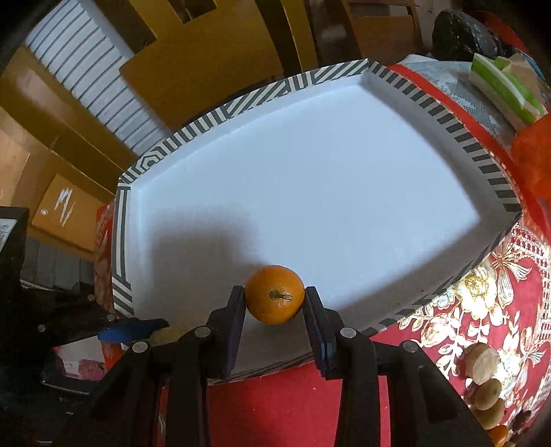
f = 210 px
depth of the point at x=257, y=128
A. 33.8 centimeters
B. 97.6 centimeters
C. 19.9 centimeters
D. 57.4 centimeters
C. 19.9 centimeters
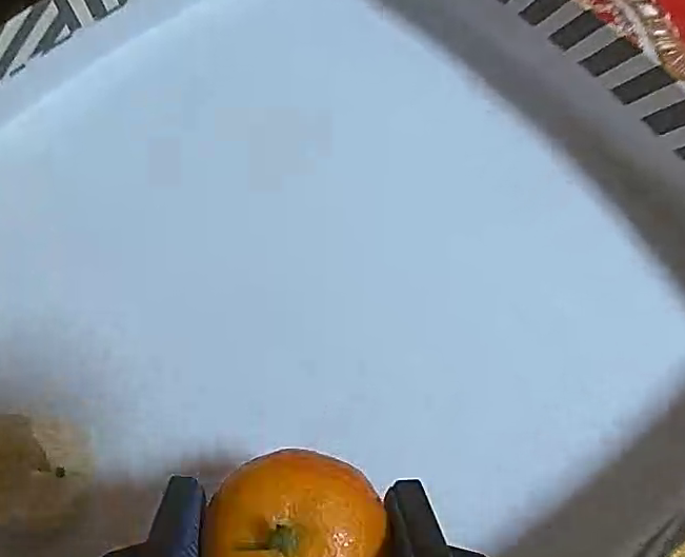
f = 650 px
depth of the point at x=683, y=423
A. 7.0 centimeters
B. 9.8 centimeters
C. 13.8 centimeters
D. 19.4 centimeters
C. 13.8 centimeters
